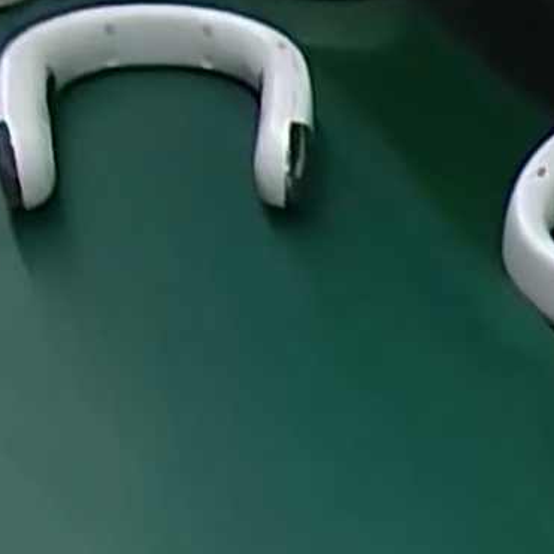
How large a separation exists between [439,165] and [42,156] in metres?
0.580

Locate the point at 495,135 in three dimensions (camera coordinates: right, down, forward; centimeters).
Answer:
(21.4, -13.8, 113.8)

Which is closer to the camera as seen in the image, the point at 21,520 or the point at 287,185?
the point at 21,520

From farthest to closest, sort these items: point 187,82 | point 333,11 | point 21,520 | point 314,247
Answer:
point 333,11 > point 187,82 > point 314,247 > point 21,520

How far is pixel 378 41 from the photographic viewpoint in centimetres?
98.8

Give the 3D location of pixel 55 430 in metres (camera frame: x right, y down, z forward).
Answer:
(-0.117, 0.082, 0.618)

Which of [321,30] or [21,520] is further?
[321,30]

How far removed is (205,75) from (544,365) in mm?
331

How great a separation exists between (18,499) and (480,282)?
276 mm

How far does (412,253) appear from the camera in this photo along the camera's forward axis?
65.4 cm

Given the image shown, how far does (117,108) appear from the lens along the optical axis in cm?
79.5

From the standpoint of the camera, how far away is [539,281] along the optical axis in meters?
0.633

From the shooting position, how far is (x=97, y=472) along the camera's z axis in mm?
612

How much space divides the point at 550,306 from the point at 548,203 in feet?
0.263

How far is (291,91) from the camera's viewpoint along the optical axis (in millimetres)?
701

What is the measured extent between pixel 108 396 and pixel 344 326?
0.443 ft

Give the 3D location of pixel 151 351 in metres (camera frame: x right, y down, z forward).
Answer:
(-0.069, 0.042, 0.646)

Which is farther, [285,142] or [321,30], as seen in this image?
[321,30]

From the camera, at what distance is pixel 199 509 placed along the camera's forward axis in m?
0.605

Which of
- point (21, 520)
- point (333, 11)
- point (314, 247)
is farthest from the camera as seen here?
point (333, 11)

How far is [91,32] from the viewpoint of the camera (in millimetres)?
812

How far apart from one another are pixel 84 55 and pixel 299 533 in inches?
15.29

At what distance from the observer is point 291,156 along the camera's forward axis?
67.4 centimetres
